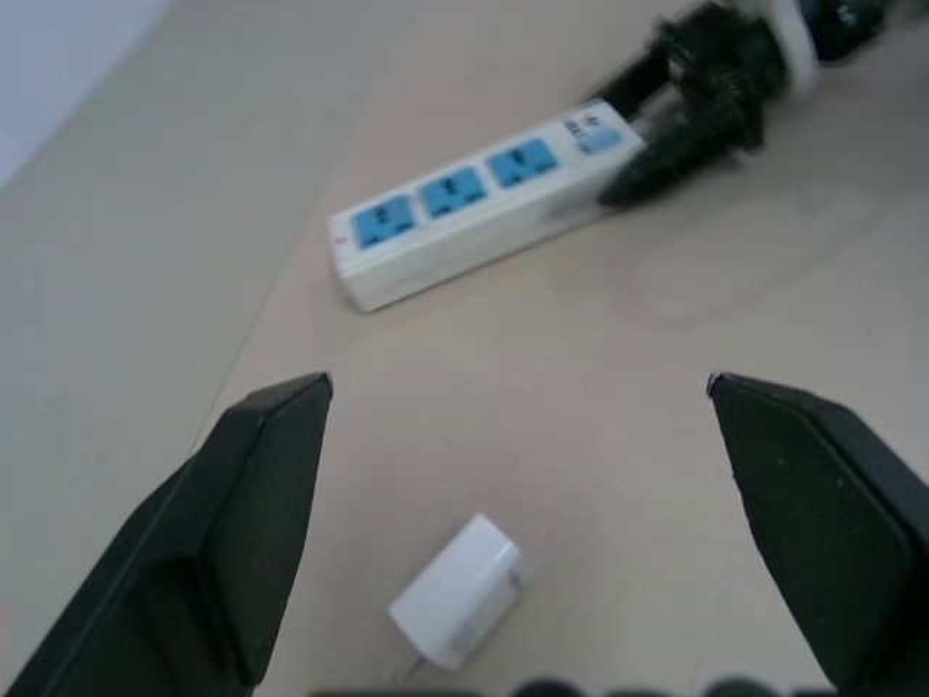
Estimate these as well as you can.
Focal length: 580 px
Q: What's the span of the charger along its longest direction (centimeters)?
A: Roughly 4.7 centimeters.
